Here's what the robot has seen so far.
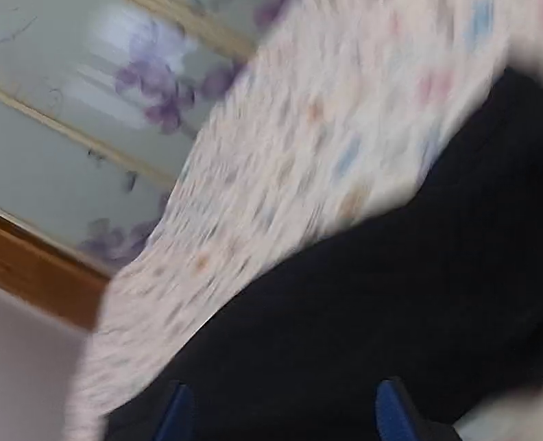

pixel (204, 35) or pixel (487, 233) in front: pixel (487, 233)
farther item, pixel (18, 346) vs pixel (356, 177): pixel (18, 346)
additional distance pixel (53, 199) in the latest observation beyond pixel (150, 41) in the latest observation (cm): 33
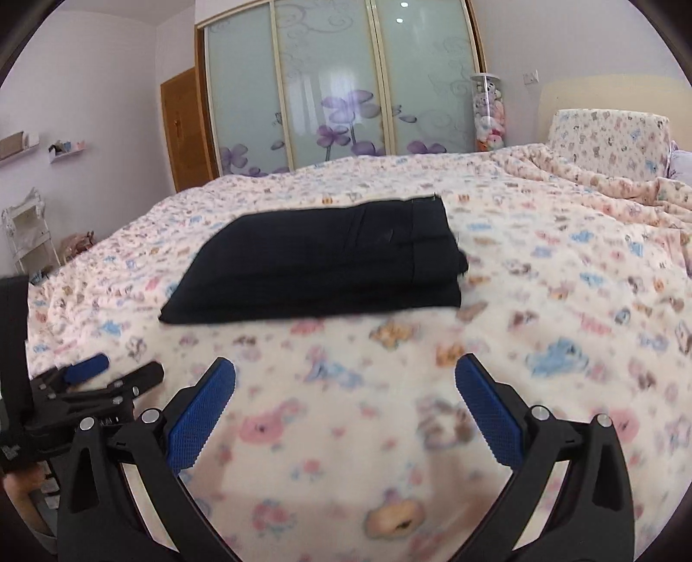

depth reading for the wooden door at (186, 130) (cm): 242
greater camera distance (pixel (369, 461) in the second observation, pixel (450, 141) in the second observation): pixel (450, 141) in the second observation
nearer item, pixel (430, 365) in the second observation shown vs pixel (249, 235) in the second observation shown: pixel (430, 365) in the second observation shown
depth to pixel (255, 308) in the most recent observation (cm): 24
